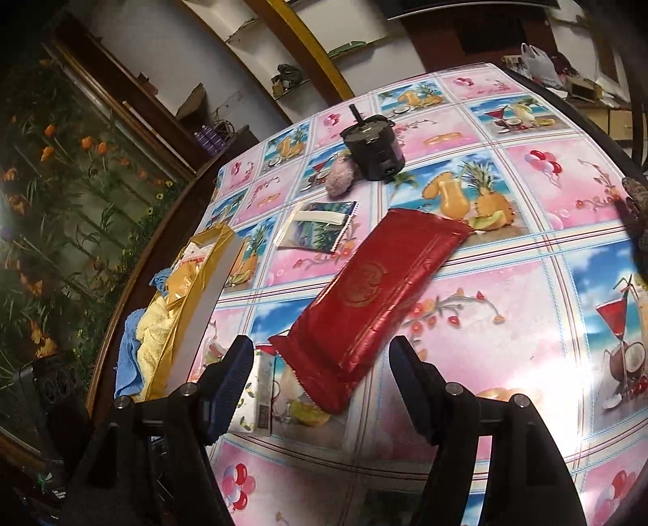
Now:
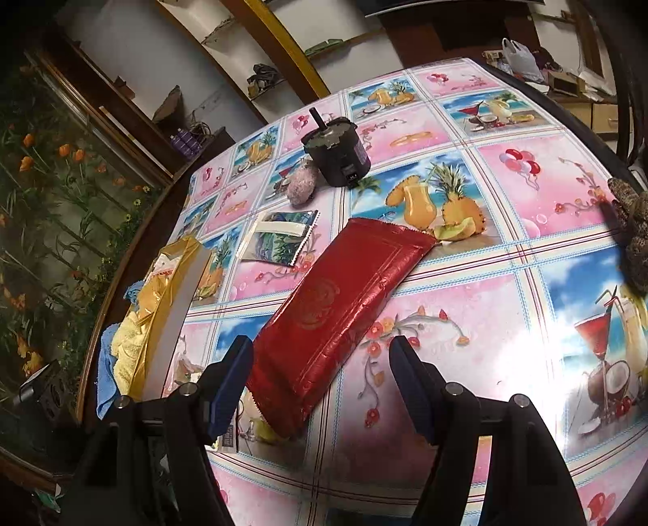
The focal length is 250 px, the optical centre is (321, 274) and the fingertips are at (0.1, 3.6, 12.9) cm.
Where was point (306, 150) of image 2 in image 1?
[344, 145]
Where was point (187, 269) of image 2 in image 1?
[220, 256]
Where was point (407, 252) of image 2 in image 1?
[447, 238]
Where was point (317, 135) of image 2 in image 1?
[356, 131]
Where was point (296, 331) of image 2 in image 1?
[342, 310]
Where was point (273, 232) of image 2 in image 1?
[313, 220]
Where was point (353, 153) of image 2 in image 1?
[390, 149]
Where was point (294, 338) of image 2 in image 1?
[340, 316]
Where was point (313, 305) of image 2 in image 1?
[360, 284]
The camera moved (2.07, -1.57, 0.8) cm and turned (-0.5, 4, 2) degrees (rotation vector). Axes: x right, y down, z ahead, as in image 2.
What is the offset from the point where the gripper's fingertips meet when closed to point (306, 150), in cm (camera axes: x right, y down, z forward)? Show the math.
In image 1: (344, 145)
Lens distortion: too large to triangulate
Depth by eye ≈ 24.3 cm
Right of the camera ≈ -1.6 cm
Down from the camera ≈ -13.2 cm
From the fingertips = (right, down, depth) - fingertips = (-1.6, -13.2, 24.3) - (0.1, 3.6, 12.9) = (-1.7, -16.8, 11.4) cm
Would closing now pinch that exact spot? no
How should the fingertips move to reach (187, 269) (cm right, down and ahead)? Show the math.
In image 1: (220, 256)
Lens distortion: significant, but it mostly cancels in the depth
Corrected for the turn = (220, 256) rotated by (0.5, -4, -2) degrees = (198, 257)
Parallax in y = 257 - 269 = -12 px
Pixels from centre = 257 - 274 = -17 px
Depth = (focal length · move down - pixels from centre · move ahead) / parallax = (250 · (-1.57) - (-17) · 0.8) / (-12) = (-392.5 - (-13.6)) / (-12) = -378.9 / (-12) = 31.6 cm
Right of the camera ≈ -18.8 cm
Down from the camera ≈ -0.7 cm
From the fingertips = (right, down, depth) - fingertips = (-18.8, -0.7, 31.6) - (0.1, 3.6, 12.9) = (-18.9, -4.3, 18.7) cm
Would closing now pinch that exact spot? no
